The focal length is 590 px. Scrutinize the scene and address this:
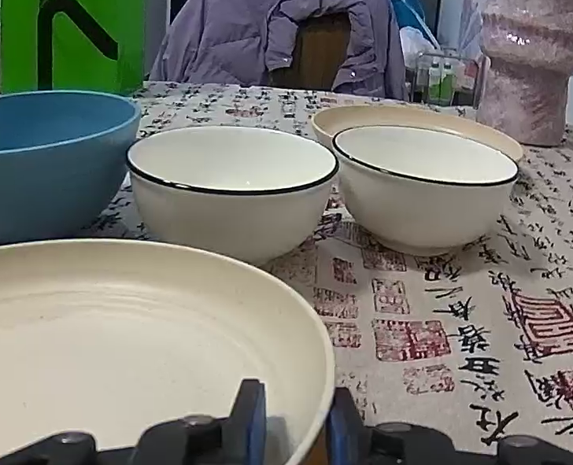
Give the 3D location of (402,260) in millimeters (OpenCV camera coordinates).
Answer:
(70, 17, 350)

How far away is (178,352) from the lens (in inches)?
8.00

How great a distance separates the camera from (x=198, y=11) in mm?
1309

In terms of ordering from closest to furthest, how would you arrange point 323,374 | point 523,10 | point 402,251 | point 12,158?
point 323,374, point 12,158, point 402,251, point 523,10

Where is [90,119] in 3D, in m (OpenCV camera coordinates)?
(-0.136, -0.079, 0.387)

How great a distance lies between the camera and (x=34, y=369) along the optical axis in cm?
19.5

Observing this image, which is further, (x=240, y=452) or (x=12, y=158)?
(x=12, y=158)

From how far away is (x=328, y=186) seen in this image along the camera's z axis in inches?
11.80

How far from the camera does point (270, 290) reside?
0.651 ft

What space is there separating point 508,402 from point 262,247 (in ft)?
0.46

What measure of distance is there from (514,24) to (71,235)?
1.722ft

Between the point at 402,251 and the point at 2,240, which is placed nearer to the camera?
the point at 2,240

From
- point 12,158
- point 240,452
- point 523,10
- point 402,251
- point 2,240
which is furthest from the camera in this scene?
point 523,10

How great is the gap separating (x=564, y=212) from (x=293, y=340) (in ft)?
1.18

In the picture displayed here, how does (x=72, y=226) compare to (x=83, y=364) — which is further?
(x=72, y=226)

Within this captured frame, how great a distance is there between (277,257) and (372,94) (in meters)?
1.06

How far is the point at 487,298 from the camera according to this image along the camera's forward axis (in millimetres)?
301

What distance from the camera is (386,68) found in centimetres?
133.3

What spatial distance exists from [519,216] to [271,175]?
0.666 feet

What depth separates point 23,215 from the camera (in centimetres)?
28.9

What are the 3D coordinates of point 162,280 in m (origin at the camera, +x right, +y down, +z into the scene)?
(-0.049, 0.019, 0.229)

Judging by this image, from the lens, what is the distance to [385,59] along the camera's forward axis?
1.31m

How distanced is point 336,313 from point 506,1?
0.49 m
